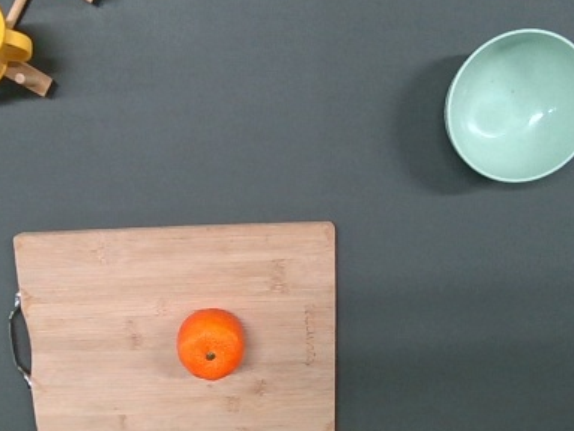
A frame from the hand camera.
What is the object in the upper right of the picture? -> It is a bowl.
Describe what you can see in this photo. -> A dark grey surface is seen from above, with a wooden cutting board holding a single orange fruit. A pale green bowl sits at one side, partly cut off by the edge of the photo. Part of a yellow item and some wooden pieces show in a corner.
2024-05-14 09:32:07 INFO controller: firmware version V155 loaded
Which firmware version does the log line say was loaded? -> The log line says firmware version V155 was loaded.
What's the camera depth reading for the surface at (290, 256)? Reply in plain English. -> It's 596 millimeters away.
how far the surface at (547, 250) from the board near (183, 407)
Reply in plain English. -> 419 millimeters or so.
In the actual world, the surface at (290, 256) is how far from the surface at (241, 98)? Reply in plain English. -> ~166 millimeters
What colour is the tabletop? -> The tabletop is dark grey.
Is the board near (183, 407) less than 260 millimeters out from the lens? -> no
